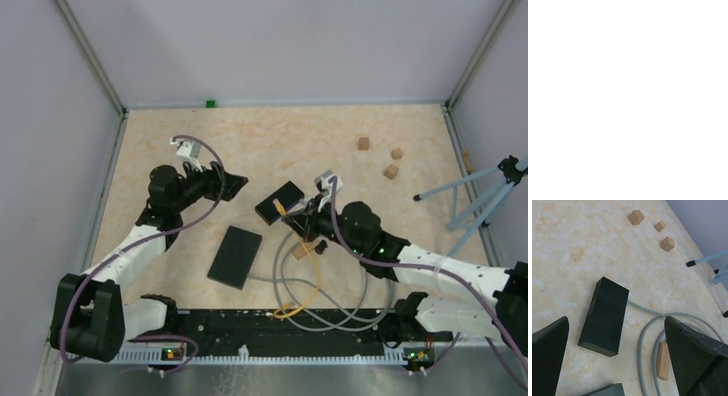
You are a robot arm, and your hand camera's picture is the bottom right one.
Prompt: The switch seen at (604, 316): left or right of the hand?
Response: left

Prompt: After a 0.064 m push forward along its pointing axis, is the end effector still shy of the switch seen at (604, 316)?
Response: yes

